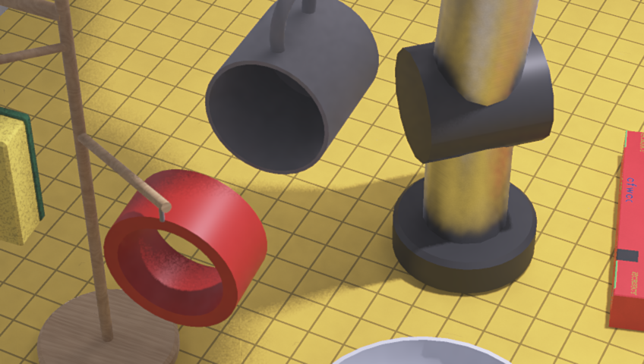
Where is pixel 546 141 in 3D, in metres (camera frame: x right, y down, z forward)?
(0.195, -0.035, 1.509)

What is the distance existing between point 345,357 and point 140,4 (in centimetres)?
54.8

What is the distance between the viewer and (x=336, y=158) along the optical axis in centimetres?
149.5

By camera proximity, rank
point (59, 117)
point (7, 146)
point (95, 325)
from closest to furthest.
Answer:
point (7, 146) → point (95, 325) → point (59, 117)

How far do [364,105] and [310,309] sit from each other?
25.1 cm

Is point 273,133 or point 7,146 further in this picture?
point 273,133

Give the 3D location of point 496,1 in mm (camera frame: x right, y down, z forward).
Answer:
(118, -123, 1176)

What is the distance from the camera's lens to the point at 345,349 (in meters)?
1.334

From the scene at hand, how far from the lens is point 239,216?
1.120 metres

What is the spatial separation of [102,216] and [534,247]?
0.357 m

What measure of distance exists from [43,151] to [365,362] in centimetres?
40.6

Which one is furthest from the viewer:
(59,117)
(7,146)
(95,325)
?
(59,117)

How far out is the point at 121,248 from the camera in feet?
3.745

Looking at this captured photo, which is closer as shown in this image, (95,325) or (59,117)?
(95,325)

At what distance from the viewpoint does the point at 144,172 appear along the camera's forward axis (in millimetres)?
1484

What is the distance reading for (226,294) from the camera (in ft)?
3.676

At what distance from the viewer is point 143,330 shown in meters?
1.332

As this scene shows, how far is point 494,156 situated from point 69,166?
39.0 cm

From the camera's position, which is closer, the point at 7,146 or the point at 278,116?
the point at 7,146

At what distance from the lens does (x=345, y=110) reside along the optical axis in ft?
3.853

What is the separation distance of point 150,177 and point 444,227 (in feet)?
0.997

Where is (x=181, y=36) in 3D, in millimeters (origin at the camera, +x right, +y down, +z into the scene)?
(-132, -136, 1623)

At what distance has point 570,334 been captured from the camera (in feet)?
4.410
